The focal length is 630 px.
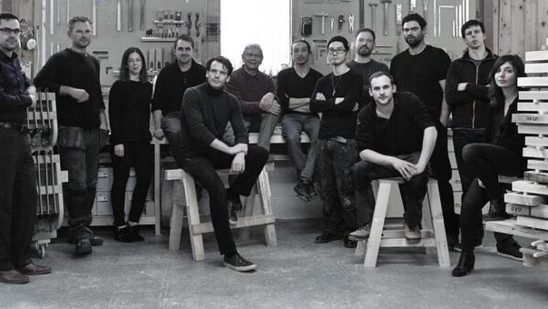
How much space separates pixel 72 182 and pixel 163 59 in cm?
187

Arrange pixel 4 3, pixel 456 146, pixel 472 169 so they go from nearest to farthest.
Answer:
1. pixel 472 169
2. pixel 456 146
3. pixel 4 3

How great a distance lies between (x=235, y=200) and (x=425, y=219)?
1.18 metres

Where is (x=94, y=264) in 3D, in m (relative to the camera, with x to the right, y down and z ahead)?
(-1.04, 0.64, 3.63)

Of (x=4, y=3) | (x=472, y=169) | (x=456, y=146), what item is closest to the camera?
(x=472, y=169)

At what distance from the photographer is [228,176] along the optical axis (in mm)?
4092

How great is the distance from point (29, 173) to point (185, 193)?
904 mm

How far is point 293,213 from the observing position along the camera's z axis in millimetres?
5319

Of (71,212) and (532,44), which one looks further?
(532,44)

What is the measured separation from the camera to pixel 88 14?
18.2 ft

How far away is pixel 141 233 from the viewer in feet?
15.5

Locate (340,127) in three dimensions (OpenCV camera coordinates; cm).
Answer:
(44, -18, 415)

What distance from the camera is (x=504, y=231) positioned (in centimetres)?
300

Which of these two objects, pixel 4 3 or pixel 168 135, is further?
pixel 4 3

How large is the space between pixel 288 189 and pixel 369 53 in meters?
1.45

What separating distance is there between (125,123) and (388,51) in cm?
266

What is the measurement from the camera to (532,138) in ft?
9.51

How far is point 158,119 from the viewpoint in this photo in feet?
14.5

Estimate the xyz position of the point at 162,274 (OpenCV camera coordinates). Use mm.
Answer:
(-599, 643, 3371)

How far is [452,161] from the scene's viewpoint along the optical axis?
485cm

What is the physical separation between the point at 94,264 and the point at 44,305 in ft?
2.76

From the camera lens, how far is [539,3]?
19.9ft

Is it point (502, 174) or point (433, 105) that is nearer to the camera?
point (502, 174)
